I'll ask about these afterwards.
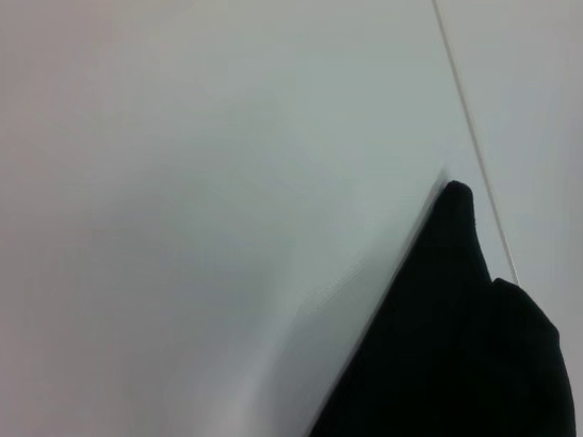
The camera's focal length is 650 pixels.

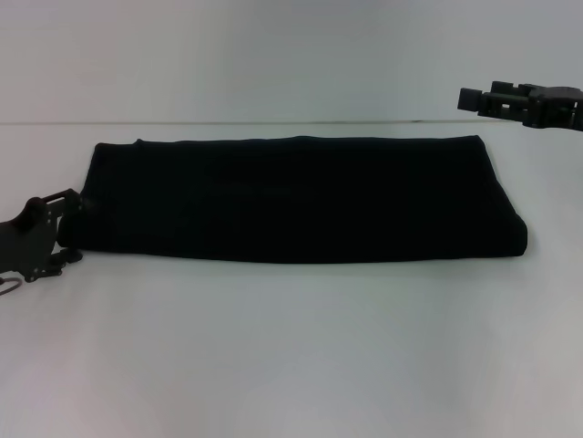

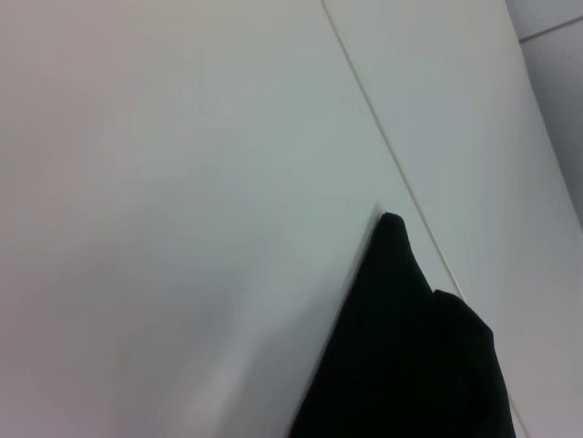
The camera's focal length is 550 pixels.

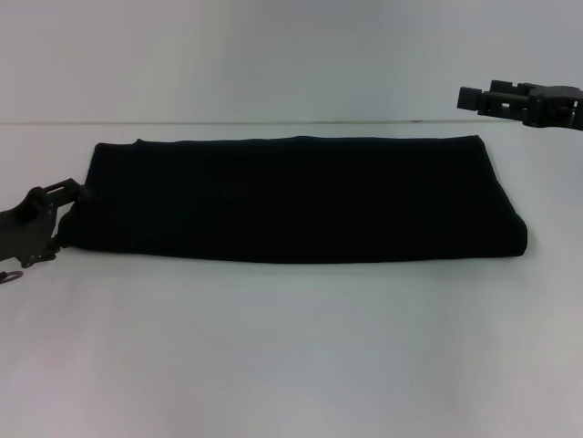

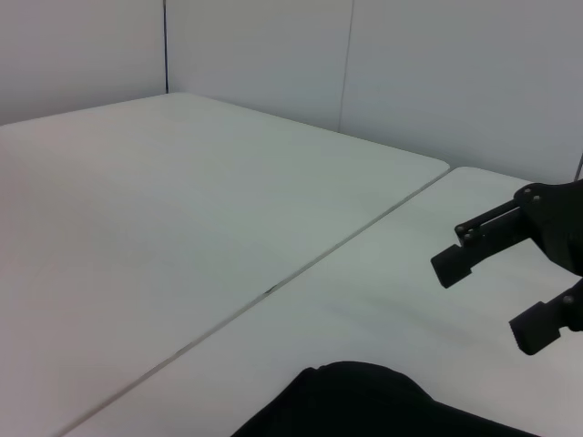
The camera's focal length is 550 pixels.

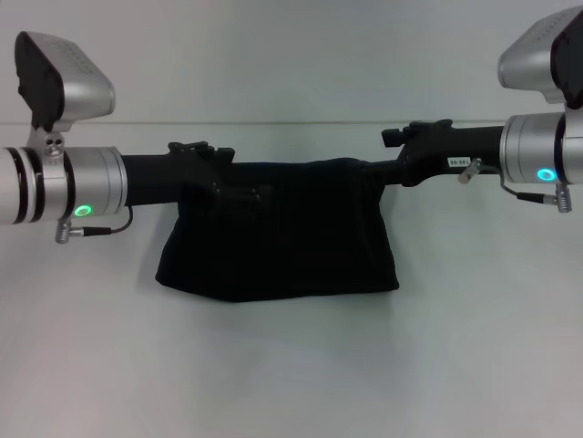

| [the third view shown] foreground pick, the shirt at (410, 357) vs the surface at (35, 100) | The surface at (35, 100) |
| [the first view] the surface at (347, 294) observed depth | 21.9 cm |
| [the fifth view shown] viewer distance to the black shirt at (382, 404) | 37.4 cm |
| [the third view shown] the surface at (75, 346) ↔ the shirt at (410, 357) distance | 16.6 cm |
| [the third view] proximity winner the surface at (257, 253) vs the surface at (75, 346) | The surface at (75, 346) |
